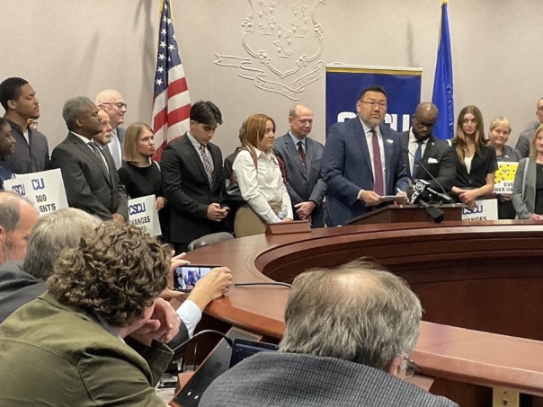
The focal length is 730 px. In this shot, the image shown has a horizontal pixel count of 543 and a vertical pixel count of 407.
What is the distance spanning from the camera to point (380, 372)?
1110 millimetres

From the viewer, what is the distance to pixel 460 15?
7.64 metres

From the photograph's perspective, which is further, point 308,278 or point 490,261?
point 490,261

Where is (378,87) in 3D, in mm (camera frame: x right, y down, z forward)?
(661, -714, 4462)

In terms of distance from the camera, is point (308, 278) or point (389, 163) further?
point (389, 163)

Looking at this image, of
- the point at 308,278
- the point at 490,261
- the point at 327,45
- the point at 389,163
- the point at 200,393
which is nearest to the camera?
the point at 308,278

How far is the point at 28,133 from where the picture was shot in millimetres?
4184

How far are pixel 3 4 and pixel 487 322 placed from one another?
3.77m

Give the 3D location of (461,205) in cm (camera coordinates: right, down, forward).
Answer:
(106, 1, 404)

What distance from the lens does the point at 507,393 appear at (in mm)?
1422

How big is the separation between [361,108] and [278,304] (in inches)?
104

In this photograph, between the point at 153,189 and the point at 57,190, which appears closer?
the point at 57,190

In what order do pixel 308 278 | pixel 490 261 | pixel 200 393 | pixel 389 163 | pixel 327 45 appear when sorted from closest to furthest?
1. pixel 308 278
2. pixel 200 393
3. pixel 490 261
4. pixel 389 163
5. pixel 327 45

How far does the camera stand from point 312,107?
23.2 feet

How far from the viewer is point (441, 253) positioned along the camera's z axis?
353cm

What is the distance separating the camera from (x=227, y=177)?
5.14 meters

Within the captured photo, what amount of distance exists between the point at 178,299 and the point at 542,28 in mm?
6967

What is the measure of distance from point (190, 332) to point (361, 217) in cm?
224

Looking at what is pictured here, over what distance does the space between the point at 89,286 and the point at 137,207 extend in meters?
3.00

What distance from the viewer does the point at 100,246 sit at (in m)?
1.47

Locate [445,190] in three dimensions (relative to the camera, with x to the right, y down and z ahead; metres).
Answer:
(1.13, -0.08, 4.70)

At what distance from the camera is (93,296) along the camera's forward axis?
56.4 inches

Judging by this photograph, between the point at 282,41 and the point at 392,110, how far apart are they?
124 cm
